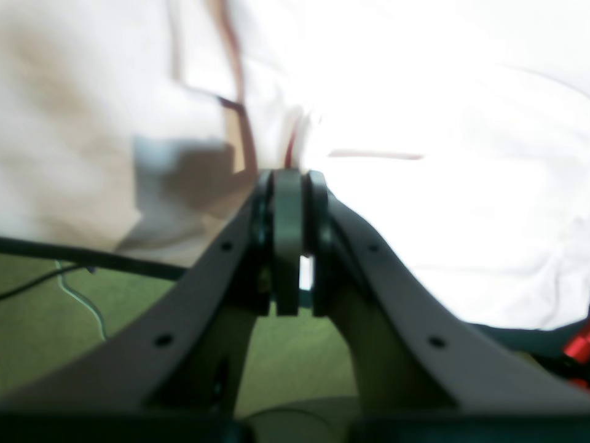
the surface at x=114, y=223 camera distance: 0.150 m
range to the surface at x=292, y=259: 0.094 m
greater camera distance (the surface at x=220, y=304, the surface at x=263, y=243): The surface at x=263, y=243
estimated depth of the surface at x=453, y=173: 0.156 m
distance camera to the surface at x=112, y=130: 0.134 m
